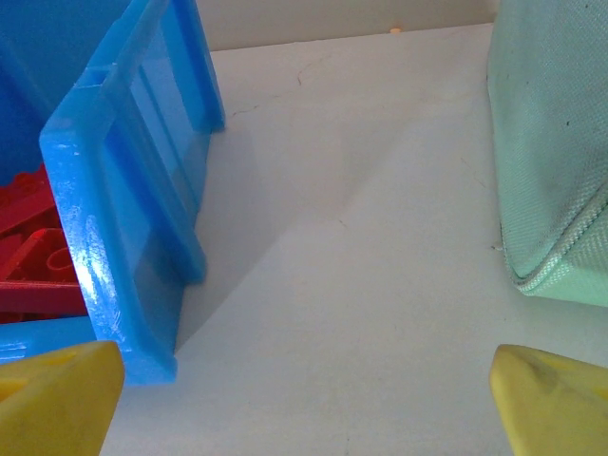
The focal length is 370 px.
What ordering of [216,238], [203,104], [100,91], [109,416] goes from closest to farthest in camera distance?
[109,416]
[100,91]
[216,238]
[203,104]

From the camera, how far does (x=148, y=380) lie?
137mm

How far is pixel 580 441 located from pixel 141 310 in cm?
11.7

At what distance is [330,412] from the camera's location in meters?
0.150

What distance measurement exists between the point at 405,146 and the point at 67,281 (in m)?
0.208

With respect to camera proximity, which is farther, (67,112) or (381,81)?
(381,81)

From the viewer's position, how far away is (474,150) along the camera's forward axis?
243 mm

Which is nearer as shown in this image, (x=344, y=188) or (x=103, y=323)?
(x=103, y=323)

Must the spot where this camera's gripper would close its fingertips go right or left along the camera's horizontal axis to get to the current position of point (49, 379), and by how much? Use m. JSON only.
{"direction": "left", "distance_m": 0.050}

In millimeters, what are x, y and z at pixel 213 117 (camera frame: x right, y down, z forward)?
(-66, -82, 277)

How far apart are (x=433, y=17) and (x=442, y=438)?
408mm

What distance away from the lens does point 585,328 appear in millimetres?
162

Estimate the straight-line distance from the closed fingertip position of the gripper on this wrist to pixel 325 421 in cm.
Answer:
7.0

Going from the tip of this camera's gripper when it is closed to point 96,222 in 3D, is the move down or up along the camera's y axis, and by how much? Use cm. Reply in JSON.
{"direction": "up", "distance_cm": 3.5}

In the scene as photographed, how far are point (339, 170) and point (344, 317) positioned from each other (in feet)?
0.343

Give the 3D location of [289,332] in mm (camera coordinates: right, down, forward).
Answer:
(-6, 49, 174)

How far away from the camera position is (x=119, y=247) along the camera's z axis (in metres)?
0.111

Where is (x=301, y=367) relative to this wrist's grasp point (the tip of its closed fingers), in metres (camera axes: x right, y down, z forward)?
(-0.002, 0.027, 0.069)

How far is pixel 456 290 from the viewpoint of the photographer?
18.0 centimetres

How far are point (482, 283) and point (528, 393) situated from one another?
10.8cm

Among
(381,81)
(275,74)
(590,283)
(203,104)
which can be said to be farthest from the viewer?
(275,74)

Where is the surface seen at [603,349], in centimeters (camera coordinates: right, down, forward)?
(12.7, 5.1, 15.6)

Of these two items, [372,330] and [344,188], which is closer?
[372,330]

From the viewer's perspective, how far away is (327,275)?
0.631 feet

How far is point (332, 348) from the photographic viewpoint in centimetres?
16.7

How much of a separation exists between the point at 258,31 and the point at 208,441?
0.394 meters

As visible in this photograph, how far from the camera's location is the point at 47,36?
247 mm
